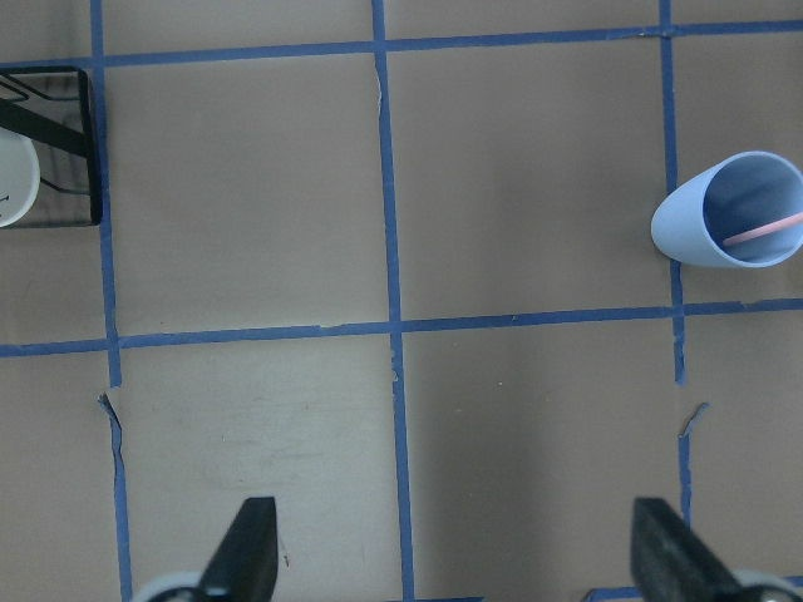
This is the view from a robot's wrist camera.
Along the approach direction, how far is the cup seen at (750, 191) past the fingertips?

29.2 centimetres

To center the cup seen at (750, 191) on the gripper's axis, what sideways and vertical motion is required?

Right by 24.5 centimetres, up by 11.0 centimetres

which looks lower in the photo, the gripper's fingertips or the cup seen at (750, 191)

The gripper's fingertips

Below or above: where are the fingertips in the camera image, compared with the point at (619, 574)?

Above

